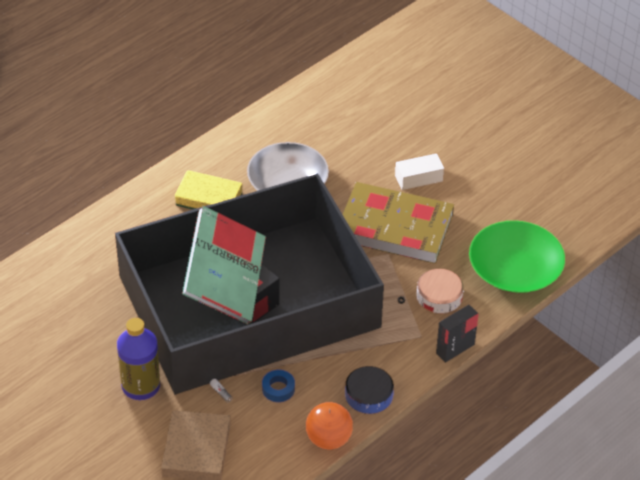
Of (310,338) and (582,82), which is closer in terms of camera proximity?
(310,338)

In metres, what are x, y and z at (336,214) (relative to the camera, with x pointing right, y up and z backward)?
(0.030, 0.047, -3.321)

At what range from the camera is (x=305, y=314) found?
3.16 metres

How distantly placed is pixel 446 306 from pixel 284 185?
37.7cm

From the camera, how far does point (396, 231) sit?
11.167 ft

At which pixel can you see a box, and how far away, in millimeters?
[457,333], 3189 millimeters

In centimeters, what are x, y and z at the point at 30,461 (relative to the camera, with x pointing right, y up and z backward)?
(-49.4, -37.8, -307.4)

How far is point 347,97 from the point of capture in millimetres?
3694

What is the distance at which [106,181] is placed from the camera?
15.442 ft

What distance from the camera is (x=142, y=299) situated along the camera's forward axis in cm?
319.5

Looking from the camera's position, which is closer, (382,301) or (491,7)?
(382,301)

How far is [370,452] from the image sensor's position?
13.565 ft

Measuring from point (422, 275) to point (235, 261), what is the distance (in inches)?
13.99

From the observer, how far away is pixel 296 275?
3358 millimetres

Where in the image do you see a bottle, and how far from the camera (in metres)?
[138,361], 3.085 metres

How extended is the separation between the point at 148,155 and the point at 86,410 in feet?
5.60

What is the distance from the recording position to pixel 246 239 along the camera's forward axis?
3269 mm

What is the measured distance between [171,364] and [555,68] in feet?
3.75

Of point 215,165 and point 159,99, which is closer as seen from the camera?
point 215,165
